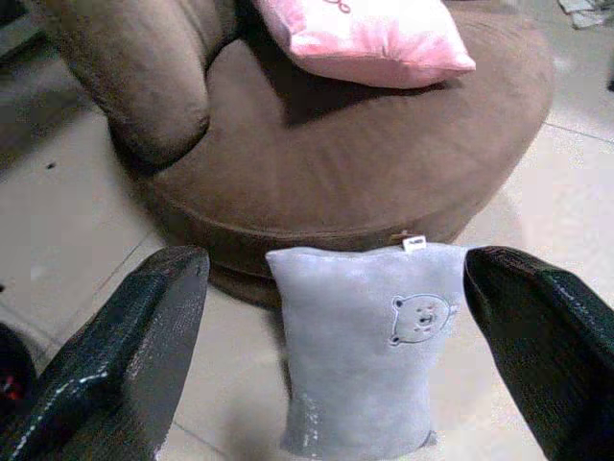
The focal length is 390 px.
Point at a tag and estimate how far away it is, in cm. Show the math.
Pixel: (413, 244)
Edges: (403, 247), (426, 240)
Size in pixels = sqrt((426 - 403)**2 + (247 - 240)**2) = 24 px
True size ~ 3.0 cm
Depth = focal length * true size / size in pixels = 390 * 3.0 / 24 = 48.8 cm
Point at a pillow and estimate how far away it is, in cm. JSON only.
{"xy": [390, 43], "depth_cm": 46.0}
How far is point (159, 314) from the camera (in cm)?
6.9
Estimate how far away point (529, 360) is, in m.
0.077
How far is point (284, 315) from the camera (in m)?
0.519
